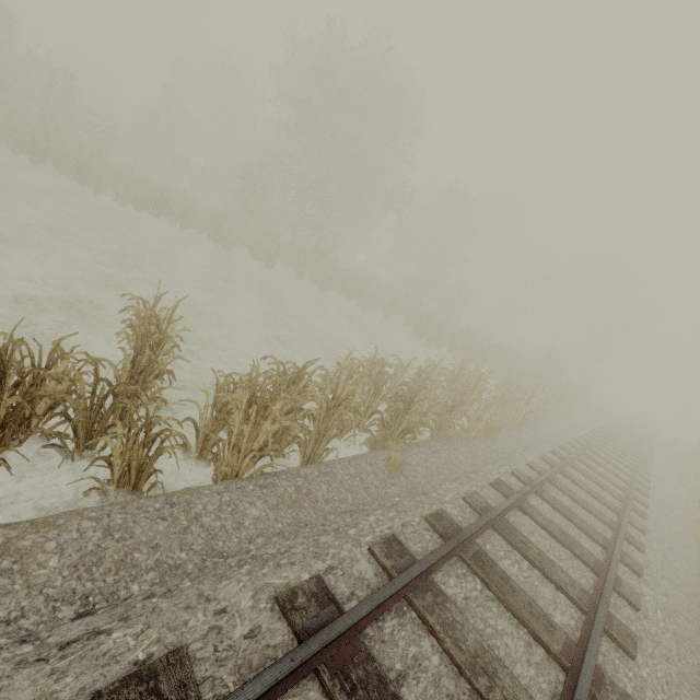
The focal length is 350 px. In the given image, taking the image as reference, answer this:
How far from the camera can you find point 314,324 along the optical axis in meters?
15.1

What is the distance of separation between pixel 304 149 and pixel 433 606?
21875 millimetres

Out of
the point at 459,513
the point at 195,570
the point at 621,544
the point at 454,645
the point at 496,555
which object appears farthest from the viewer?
the point at 621,544

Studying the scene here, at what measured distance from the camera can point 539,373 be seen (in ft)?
65.9

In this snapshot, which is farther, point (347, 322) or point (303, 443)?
point (347, 322)

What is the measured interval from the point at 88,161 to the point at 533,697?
24.1 metres

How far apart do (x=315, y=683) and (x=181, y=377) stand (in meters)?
5.96

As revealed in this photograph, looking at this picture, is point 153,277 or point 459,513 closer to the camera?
point 459,513

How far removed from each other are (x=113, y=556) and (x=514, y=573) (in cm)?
458

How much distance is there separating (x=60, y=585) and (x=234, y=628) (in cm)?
124

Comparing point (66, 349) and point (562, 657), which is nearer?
point (562, 657)

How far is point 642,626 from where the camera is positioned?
4789 millimetres

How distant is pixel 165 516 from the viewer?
3.25 m

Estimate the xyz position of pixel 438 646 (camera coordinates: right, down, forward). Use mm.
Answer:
(793, 2673, 3150)

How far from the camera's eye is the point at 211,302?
11867mm

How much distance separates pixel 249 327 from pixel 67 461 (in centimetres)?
761

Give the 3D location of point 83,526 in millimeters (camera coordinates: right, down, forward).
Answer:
(-2183, 1448, 2869)

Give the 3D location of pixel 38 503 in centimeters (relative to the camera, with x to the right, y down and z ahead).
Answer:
(-338, 167, 380)

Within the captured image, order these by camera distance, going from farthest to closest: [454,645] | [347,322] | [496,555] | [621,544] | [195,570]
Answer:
[347,322] > [621,544] > [496,555] > [454,645] > [195,570]

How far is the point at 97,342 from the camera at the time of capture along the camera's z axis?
6.97 metres

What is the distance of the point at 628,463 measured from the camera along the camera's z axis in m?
13.7

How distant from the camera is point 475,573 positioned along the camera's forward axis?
419cm

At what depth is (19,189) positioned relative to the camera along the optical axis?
13.8 metres
